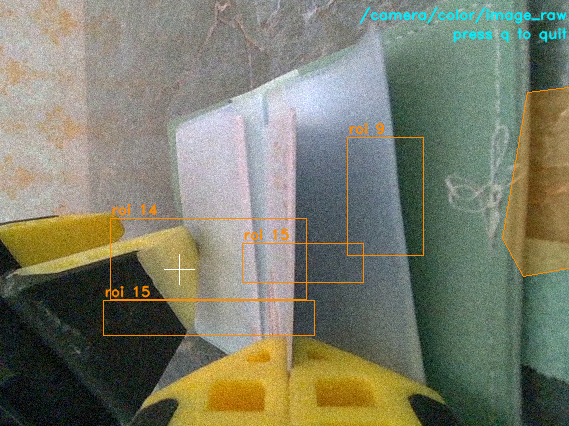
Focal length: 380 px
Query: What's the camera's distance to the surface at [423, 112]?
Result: 0.074 meters
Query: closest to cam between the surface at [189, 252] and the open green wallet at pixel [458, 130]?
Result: the open green wallet at pixel [458, 130]
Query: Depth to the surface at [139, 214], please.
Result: 0.296 meters
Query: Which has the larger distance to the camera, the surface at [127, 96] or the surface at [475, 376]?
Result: the surface at [127, 96]
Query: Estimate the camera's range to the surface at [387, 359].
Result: 0.084 meters
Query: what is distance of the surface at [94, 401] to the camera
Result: 0.120 meters
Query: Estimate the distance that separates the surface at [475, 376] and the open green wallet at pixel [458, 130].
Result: 0.046 meters
